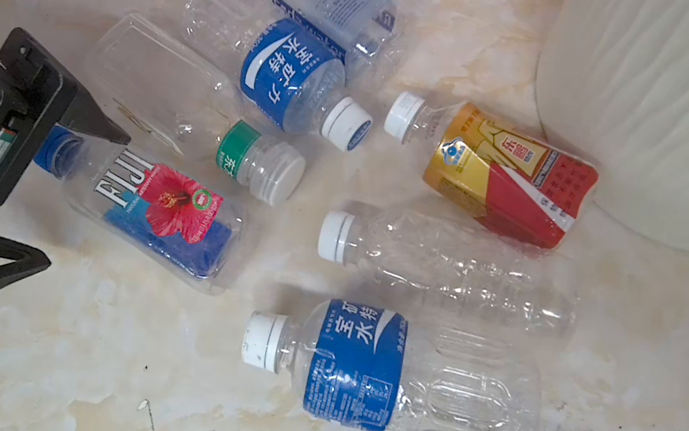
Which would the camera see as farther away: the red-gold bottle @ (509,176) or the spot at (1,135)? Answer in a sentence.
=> Out of the red-gold bottle @ (509,176) and the spot at (1,135), the one further from the camera is the red-gold bottle @ (509,176).
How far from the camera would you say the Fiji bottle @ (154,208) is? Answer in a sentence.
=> The Fiji bottle @ (154,208) is at a depth of 29.4 cm.
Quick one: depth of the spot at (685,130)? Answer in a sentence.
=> The spot at (685,130) is at a depth of 25.6 cm.
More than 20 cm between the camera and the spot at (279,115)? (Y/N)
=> Y
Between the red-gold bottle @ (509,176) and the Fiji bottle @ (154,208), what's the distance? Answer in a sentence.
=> A straight line from the red-gold bottle @ (509,176) to the Fiji bottle @ (154,208) would be 21.9 cm long.
